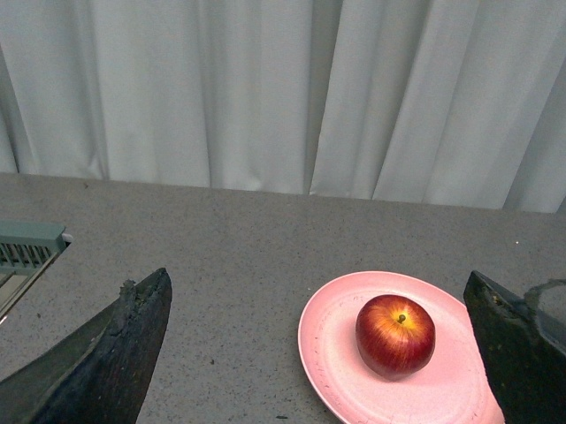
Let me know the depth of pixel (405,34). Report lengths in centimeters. 55.5
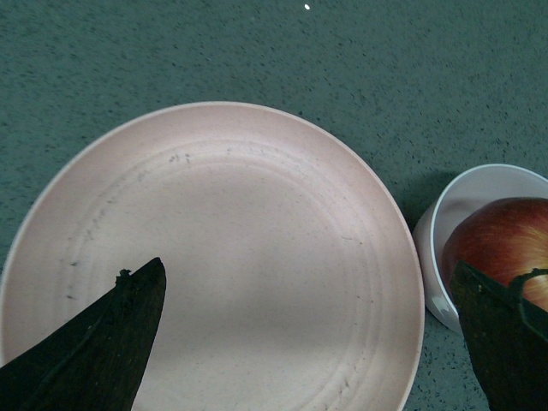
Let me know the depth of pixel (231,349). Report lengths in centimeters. 19.6
